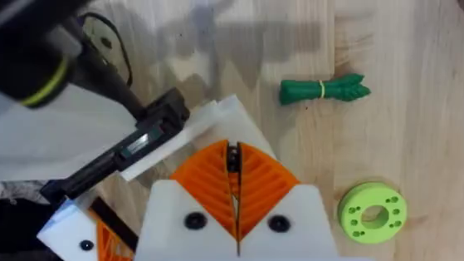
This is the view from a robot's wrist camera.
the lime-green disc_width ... 9.0 centimeters
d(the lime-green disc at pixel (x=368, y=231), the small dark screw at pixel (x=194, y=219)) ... 35.4 centimeters
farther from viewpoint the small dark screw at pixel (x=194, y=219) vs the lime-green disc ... The lime-green disc
